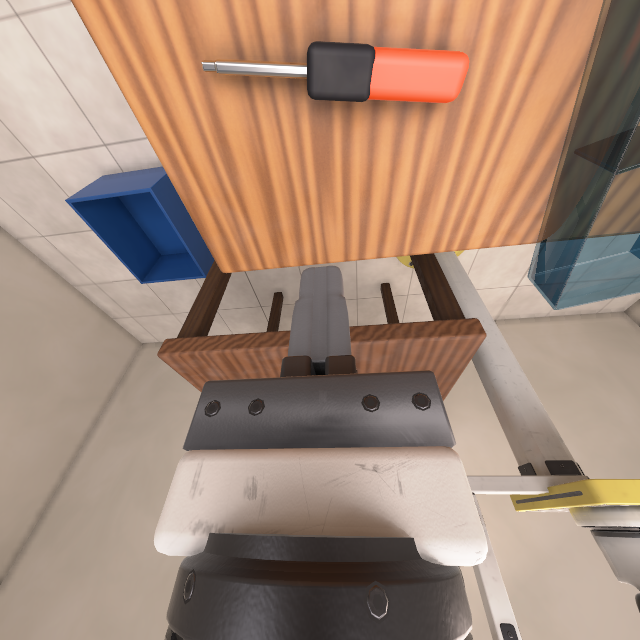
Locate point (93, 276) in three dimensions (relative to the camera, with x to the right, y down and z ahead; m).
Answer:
(-1.276, -0.245, 1.368)

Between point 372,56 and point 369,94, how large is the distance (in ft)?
0.066

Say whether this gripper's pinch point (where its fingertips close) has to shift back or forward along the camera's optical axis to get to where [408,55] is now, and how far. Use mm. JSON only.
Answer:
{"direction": "forward", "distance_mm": 45}

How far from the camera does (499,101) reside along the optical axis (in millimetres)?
209

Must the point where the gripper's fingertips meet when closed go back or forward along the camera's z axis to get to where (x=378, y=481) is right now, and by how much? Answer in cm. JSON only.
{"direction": "back", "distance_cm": 7.6}

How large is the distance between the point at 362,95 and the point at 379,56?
0.023 m

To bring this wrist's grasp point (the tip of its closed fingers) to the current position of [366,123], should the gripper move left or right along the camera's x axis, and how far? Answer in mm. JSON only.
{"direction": "right", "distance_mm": 41}

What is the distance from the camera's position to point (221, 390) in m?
0.073

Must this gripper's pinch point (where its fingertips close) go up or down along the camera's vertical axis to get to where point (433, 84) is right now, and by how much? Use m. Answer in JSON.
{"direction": "up", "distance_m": 0.155}

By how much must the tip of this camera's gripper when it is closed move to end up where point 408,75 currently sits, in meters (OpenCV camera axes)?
(0.064, -0.159, 0.051)

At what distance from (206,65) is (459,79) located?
0.622 ft

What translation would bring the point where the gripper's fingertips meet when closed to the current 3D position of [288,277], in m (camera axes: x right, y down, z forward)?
(-0.177, -0.215, 1.222)

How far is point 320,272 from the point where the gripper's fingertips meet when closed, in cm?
1.0

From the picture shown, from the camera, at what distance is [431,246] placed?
12.53 inches

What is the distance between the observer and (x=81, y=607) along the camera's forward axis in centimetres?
98.3

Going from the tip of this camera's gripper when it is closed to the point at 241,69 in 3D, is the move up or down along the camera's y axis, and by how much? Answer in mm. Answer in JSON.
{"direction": "up", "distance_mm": 166}

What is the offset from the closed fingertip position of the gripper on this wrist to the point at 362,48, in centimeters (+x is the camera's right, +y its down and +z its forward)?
(2.8, -16.8, 4.1)

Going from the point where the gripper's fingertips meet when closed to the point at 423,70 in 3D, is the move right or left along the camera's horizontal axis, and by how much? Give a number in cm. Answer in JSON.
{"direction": "right", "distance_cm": 7.4}

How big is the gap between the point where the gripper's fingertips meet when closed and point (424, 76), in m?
0.183

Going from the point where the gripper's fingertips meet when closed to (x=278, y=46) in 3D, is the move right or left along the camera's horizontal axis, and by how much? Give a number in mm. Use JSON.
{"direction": "left", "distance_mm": 33}
